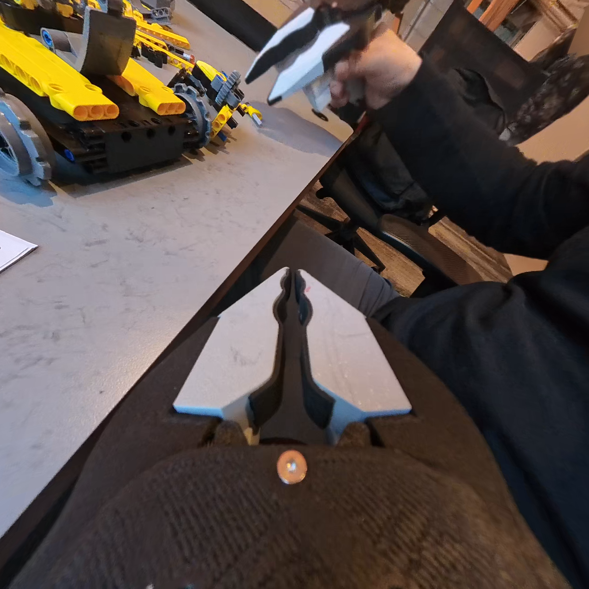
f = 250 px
The distance from the camera to the surface at (283, 511) is 4 cm.
The estimated distance from the surface at (442, 60) to the surface at (392, 574) is 145 cm.
Relative to the camera, the surface at (154, 7) sits at a depth of 33 cm.
Measured from the camera, the surface at (94, 501) is 5 cm away.
Between the surface at (124, 246) and the surface at (442, 60), the object deeper in the scene is the surface at (442, 60).
The estimated depth of the surface at (338, 321) from the camera is 9 cm.
